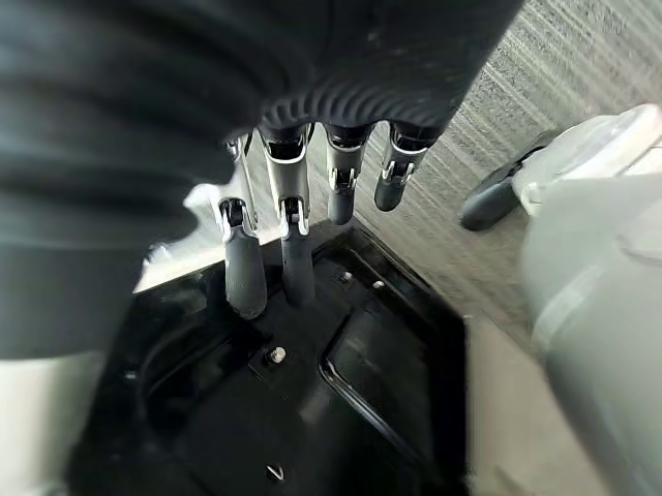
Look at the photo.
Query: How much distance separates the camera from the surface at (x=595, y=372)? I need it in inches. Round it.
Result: around 5 inches
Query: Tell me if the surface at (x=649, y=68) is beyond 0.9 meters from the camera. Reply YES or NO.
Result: NO
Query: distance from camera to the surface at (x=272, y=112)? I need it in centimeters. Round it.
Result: around 7 centimeters
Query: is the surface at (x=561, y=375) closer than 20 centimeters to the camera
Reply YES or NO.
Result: YES
